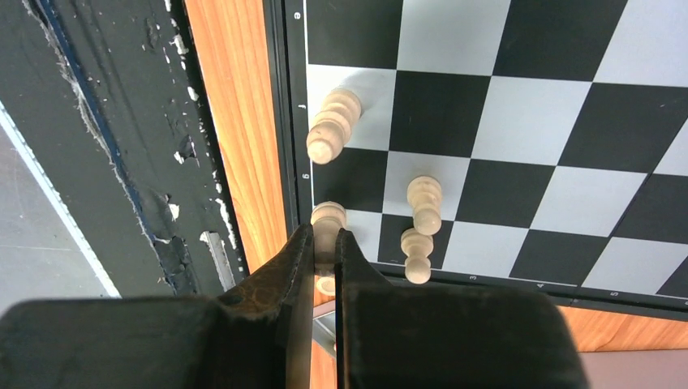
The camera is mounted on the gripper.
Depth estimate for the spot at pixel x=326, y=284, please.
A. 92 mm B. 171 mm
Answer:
B. 171 mm
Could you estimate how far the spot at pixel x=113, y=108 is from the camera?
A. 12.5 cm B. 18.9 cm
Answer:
B. 18.9 cm
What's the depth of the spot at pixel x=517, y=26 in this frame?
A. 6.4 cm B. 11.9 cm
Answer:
B. 11.9 cm
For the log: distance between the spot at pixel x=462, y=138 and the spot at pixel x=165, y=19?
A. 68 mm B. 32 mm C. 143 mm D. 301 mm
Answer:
C. 143 mm
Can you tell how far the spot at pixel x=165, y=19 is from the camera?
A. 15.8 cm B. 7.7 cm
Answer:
A. 15.8 cm
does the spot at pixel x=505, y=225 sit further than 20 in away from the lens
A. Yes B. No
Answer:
B. No
